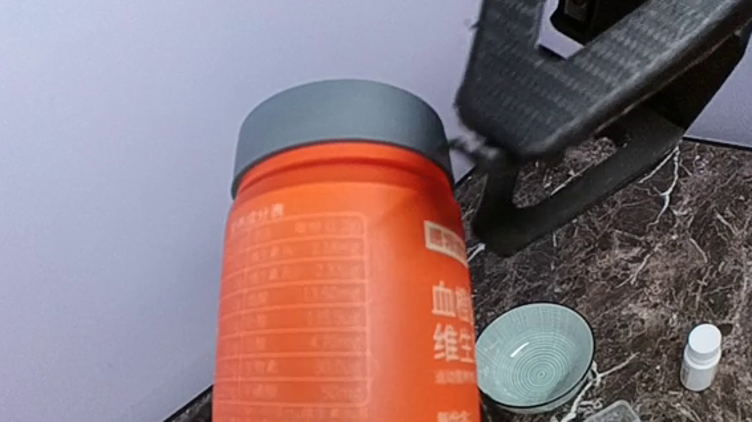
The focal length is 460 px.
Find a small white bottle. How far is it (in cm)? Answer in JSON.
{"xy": [700, 360], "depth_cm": 25.9}
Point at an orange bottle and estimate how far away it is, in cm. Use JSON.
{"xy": [346, 389], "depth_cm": 6.4}
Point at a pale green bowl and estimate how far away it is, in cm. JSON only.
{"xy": [536, 349], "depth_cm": 38.4}
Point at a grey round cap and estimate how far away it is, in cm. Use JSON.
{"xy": [326, 110], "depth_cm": 8.5}
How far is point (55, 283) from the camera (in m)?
0.485
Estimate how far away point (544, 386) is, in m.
0.358
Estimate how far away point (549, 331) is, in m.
0.382
